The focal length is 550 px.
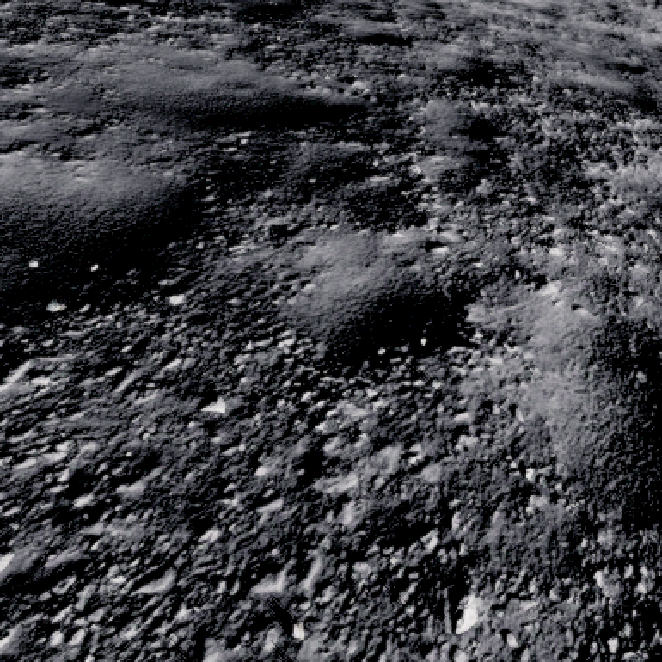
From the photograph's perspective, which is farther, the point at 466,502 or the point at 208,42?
the point at 208,42

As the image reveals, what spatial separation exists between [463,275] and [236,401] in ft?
3.89

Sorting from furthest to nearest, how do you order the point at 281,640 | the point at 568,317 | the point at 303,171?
the point at 303,171, the point at 568,317, the point at 281,640

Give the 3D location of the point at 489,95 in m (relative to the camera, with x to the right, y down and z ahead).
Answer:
(1.37, -2.04, 4.44)

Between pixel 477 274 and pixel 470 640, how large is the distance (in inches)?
59.7

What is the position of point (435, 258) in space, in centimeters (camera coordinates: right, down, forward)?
(49, -34, 249)

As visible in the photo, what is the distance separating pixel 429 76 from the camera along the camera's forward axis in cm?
451

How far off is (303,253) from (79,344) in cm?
92

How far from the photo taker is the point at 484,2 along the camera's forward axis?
7858mm

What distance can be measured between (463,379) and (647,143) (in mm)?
3847

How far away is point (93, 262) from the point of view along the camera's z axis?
7.11ft

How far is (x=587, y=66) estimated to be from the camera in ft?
20.4

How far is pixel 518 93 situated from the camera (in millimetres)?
4675

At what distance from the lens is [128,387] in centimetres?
177

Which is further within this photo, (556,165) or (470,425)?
(556,165)

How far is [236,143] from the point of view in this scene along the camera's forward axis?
3.04 metres

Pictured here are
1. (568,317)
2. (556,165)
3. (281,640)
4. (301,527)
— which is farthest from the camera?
(556,165)

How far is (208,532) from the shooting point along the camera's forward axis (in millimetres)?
1476

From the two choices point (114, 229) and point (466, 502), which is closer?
point (466, 502)

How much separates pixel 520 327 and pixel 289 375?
0.98 m

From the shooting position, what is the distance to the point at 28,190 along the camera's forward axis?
2449mm

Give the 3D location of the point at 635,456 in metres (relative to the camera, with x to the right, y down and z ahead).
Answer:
(1.04, 0.42, 1.80)

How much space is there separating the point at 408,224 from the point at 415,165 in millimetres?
687
